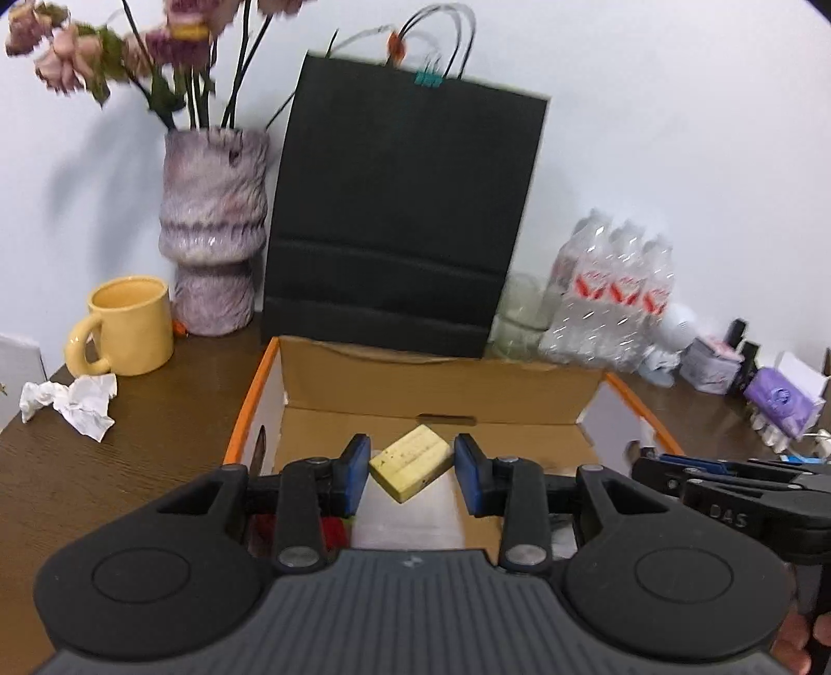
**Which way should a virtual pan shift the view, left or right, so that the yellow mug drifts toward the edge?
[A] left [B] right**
[B] right

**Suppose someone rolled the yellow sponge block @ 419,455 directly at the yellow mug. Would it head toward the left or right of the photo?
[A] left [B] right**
[A] left

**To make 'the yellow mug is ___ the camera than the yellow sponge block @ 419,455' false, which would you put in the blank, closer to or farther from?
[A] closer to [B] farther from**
[A] closer to

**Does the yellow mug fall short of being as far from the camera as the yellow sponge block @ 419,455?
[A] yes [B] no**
[B] no

